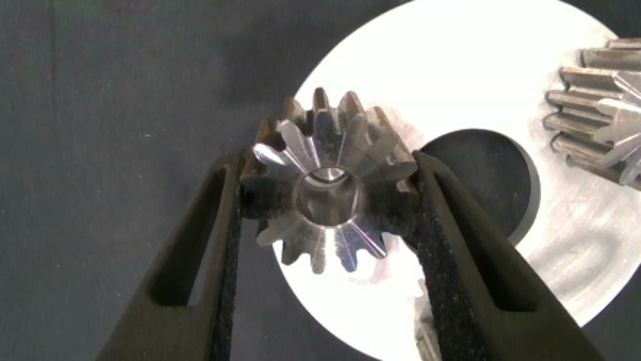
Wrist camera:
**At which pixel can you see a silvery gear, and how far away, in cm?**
<328, 196>, 11.7 cm

